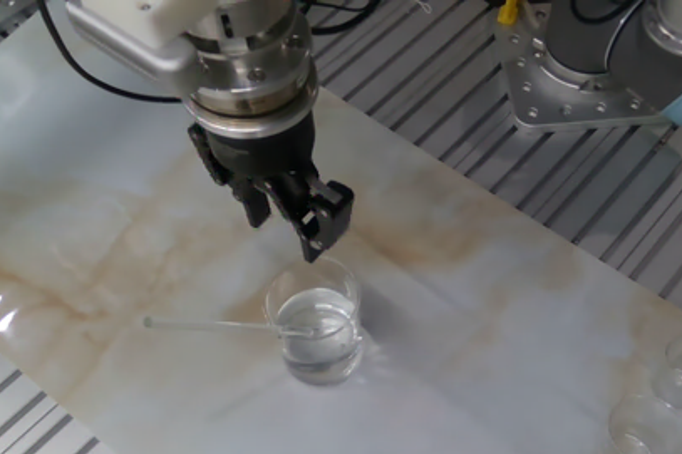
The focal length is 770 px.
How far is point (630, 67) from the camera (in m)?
0.907
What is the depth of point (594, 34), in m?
0.925
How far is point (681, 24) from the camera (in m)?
0.811
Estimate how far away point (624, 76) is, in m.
0.925
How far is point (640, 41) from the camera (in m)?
0.879
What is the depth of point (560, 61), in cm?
99.8
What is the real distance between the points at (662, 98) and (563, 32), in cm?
15.8
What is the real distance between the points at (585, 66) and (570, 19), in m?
0.067
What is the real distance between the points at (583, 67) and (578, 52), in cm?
2.4
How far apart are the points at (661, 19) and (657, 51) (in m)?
0.035
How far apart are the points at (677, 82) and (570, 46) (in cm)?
16.1
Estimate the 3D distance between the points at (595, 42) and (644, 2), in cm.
7.0
